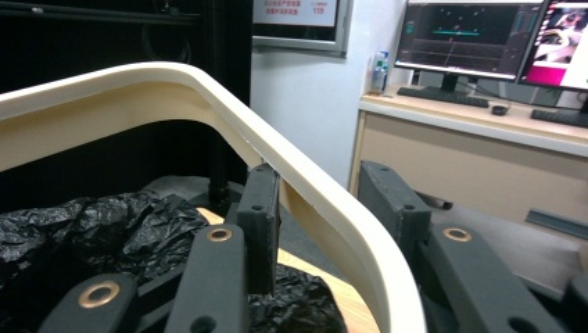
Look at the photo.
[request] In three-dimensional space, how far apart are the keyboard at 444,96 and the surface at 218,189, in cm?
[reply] 136.3 cm
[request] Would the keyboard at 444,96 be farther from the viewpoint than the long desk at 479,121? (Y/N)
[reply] Y
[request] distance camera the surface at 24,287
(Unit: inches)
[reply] 7.1 in
